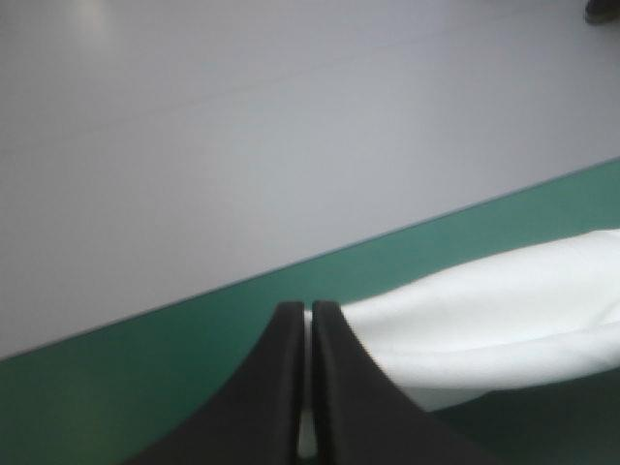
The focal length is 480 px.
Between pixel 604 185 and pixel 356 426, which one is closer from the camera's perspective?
pixel 356 426

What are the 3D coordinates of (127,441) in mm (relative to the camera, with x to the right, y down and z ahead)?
(-167, 218, 453)

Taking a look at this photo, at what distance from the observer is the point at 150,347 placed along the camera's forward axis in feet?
1.709

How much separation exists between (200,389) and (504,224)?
39.5cm

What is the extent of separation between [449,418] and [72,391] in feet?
1.221

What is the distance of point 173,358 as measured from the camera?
1.664 feet

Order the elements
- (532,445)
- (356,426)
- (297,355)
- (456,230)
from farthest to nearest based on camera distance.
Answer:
(456,230)
(532,445)
(297,355)
(356,426)

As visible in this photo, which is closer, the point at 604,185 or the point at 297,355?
the point at 297,355

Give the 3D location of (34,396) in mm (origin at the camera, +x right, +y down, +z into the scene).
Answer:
(-278, 193, 495)

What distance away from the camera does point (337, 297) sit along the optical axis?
537 millimetres

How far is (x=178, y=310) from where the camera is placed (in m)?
0.551

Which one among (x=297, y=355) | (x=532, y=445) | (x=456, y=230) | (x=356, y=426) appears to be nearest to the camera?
(x=356, y=426)

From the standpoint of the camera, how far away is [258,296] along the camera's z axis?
55.1 centimetres

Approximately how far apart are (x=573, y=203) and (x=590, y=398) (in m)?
0.248

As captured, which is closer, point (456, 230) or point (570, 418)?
point (570, 418)

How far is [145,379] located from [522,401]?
36.5 centimetres

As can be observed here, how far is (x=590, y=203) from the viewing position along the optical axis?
58.9 centimetres

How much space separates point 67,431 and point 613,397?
1.669 feet

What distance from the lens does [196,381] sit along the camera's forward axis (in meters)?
0.487

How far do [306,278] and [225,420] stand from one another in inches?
19.47

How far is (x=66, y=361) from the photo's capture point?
1.704 feet

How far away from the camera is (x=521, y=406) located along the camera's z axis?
43.7 centimetres

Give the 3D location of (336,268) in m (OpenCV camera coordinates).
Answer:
(0.036, 0.071, 0.566)
